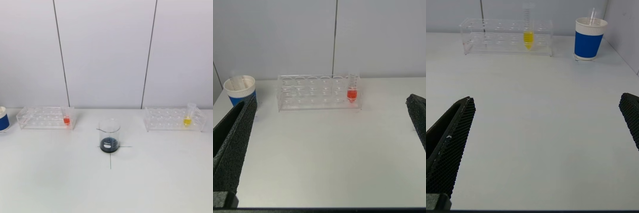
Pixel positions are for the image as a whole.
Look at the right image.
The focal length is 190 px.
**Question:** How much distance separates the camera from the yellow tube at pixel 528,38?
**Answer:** 50 centimetres

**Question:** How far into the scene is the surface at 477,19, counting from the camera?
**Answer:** 64 centimetres

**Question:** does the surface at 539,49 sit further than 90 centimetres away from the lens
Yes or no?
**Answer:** no

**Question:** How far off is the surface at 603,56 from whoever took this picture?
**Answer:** 53 centimetres

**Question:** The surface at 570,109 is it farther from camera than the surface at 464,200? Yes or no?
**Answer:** yes

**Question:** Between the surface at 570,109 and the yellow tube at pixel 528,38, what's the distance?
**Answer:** 26 centimetres

